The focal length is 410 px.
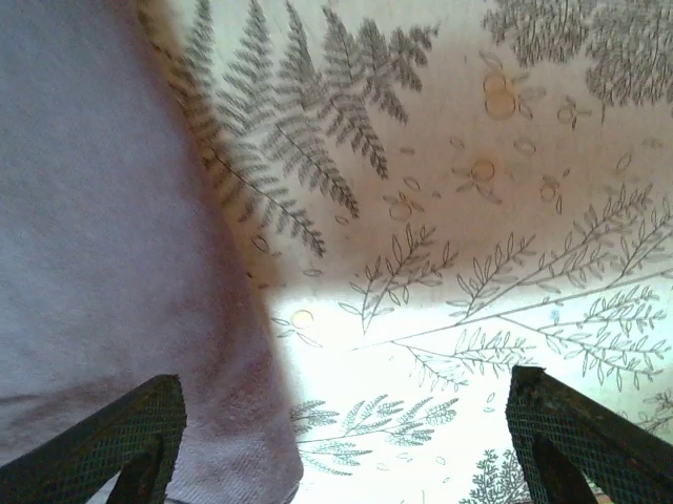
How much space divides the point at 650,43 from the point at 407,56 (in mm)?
87

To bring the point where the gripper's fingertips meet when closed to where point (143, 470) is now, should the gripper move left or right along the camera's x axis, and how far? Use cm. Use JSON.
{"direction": "left", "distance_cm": 4.1}

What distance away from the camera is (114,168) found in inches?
4.99

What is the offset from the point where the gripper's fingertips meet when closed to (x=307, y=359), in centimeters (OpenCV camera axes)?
(-1.4, 0.9, 6.6)

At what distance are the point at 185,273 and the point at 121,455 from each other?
0.070 meters

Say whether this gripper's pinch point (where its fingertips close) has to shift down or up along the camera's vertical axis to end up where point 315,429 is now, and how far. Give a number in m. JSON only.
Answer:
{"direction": "down", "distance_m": 0.039}

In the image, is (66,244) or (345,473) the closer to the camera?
(66,244)

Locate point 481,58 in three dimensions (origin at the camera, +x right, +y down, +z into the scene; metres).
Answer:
(0.051, -0.070, 0.144)

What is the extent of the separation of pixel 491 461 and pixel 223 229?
14.5cm

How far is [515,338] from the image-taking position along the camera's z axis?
162 mm

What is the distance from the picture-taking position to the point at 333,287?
0.157 meters

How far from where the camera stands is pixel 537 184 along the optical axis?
0.152m

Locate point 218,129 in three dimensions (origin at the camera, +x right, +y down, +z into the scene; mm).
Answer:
(-43, -45, 146)

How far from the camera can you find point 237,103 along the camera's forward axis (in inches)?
5.71

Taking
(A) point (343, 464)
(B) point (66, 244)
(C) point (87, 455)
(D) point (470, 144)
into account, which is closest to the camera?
(C) point (87, 455)

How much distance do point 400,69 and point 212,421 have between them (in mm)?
137

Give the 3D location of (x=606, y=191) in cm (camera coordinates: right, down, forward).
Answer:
(10.1, -2.4, 15.3)

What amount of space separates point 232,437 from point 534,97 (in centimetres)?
16.0

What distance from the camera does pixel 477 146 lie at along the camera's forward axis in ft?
0.489

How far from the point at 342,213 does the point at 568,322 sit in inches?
3.93

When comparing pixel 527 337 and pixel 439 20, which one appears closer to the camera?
pixel 439 20

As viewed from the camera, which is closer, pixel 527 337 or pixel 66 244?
pixel 66 244

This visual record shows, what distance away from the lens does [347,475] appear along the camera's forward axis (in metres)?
0.171

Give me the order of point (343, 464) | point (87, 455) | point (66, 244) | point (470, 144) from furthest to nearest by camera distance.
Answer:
point (343, 464), point (470, 144), point (66, 244), point (87, 455)

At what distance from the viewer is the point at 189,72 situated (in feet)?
0.469

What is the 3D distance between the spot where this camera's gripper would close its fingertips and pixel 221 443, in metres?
0.067

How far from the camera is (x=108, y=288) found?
0.130 meters
